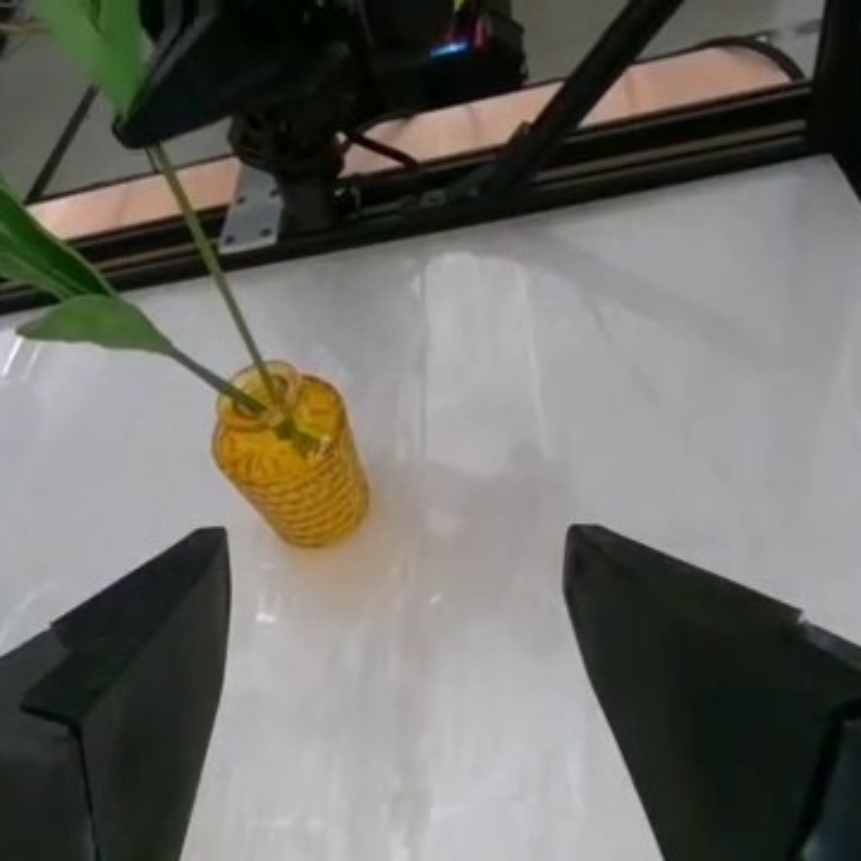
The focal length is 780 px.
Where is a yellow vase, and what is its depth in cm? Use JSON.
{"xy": [297, 469], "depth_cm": 38.7}
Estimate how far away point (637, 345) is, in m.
0.467
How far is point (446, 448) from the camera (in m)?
0.462
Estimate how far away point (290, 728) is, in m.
0.380
